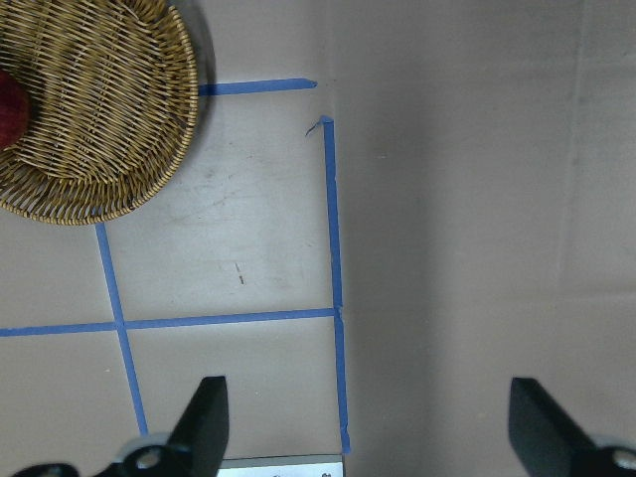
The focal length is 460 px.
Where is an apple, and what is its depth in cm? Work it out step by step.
Pixel: (14, 98)
Opposite edges: (14, 79), (14, 143)
Apparent size = 143 - 79 = 64 px
Real size ≈ 5.4 cm
Depth = focal length · real size / apparent size = 460 · 5.4 / 64 = 38.8 cm
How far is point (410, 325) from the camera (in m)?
0.504
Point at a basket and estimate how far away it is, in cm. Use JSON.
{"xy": [104, 69], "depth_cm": 41.4}
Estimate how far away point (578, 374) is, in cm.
52.8
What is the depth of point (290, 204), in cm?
46.2
